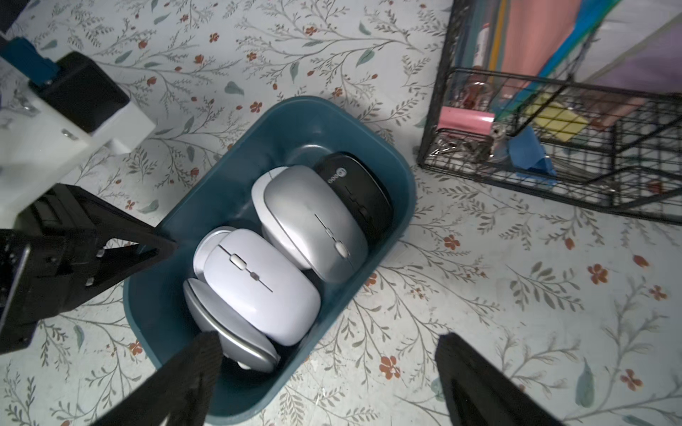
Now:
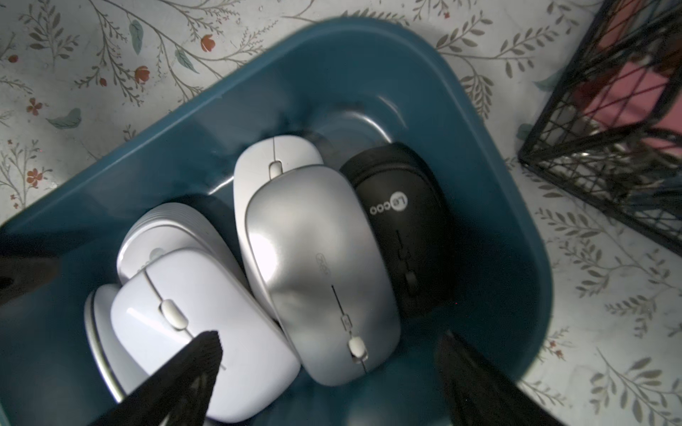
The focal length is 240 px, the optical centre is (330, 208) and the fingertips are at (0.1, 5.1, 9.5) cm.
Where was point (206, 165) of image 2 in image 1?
[233, 199]
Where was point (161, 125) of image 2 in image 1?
[207, 175]
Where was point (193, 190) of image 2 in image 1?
[228, 217]
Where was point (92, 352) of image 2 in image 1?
[192, 307]
